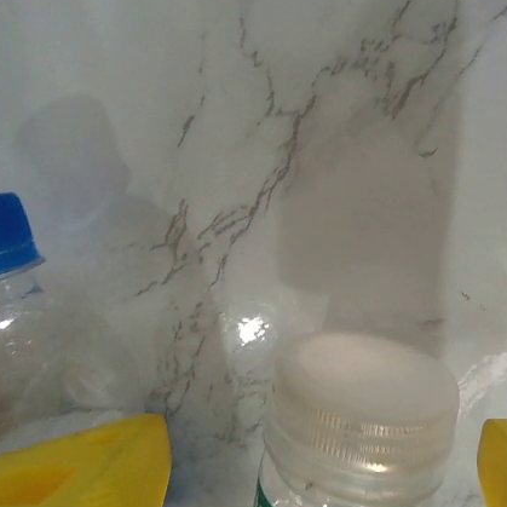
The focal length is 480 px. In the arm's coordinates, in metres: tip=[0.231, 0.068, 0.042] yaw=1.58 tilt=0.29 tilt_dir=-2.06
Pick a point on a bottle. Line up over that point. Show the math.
Bottle: at (317, 499)
Going straight down, the gripper lands at: (326, 438)
Offset right in the picture ≈ 0.000 m
Offset up in the picture ≈ -0.011 m
Picture right, in the arm's axes = (cos(yaw), sin(yaw)) = (cos(1.58), sin(1.58)) = (-0.009, 1.000)
Picture up, in the arm's axes = (-sin(yaw), cos(yaw)) = (-1.000, -0.009)
Move = offset right × picture right + offset up × picture up = 0.000 × (-0.009, 1.000) + (-0.011) × (-1.000, -0.009) = (0.011, 0.000) m
New position = tip + move = (0.231, 0.068) + (0.011, 0.000) = (0.242, 0.068) m
Length of the move = √(0.011² + 0.000²) = 0.011 m
Lined up to begin with (within 0.02 m)? 0.011 < 0.02, so yes
